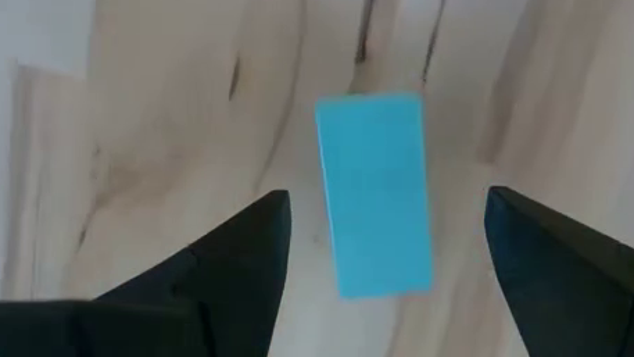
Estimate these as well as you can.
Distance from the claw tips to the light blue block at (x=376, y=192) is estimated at 3 cm.
